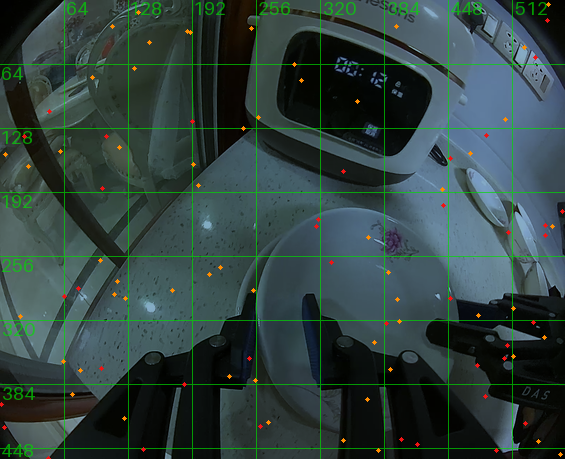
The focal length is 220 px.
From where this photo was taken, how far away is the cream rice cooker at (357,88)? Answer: About 0.109 m.
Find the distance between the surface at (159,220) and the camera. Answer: Maybe 0.151 m.
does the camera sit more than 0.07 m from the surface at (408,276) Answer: Yes
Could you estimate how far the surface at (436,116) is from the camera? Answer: About 0.108 m from the camera.
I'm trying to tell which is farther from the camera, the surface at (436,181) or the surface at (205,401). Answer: The surface at (436,181) is farther.
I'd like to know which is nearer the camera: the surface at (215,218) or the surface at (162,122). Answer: The surface at (215,218) sits closer.
